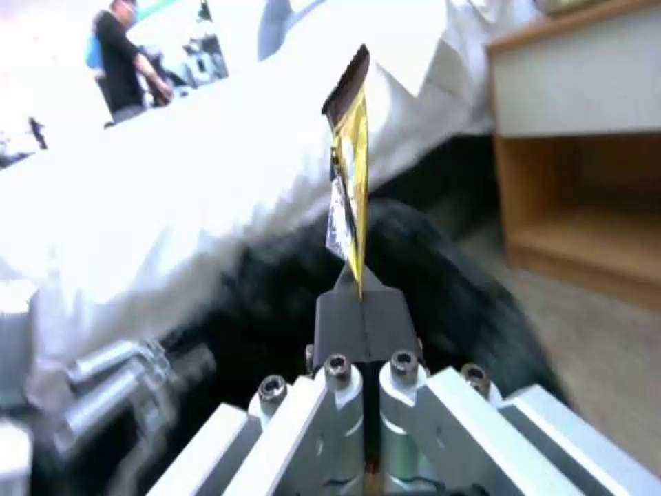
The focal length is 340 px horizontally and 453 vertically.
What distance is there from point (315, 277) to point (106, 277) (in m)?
0.424

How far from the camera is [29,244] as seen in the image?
18.89 inches

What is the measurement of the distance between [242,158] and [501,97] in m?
0.586

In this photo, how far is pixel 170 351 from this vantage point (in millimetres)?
244

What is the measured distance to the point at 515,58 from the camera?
2.325 feet

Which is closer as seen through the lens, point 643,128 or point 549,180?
point 643,128

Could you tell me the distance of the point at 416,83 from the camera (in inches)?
24.22

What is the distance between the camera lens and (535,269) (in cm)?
85.3

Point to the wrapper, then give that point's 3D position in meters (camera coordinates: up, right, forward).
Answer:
[350, 185], at (0.018, 0.008, 0.136)

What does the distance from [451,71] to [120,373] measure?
703 mm

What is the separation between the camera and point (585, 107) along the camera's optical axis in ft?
2.049

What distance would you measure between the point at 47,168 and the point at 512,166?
94.0 cm

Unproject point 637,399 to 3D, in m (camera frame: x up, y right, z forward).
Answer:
(-0.185, 0.488, 0.536)

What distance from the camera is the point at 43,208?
1.609 feet

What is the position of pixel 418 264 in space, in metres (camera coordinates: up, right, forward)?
(-0.009, 0.054, 0.211)

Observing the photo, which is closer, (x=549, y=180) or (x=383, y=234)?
(x=383, y=234)

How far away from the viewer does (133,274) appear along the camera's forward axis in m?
0.529
